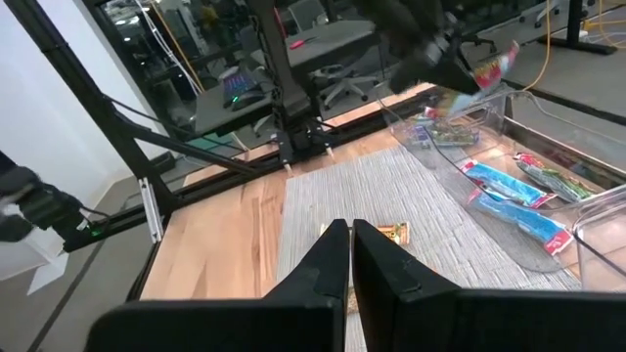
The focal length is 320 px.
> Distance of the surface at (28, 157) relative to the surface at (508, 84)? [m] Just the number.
3.814
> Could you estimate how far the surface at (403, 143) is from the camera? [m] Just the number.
0.671
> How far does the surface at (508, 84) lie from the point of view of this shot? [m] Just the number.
2.422
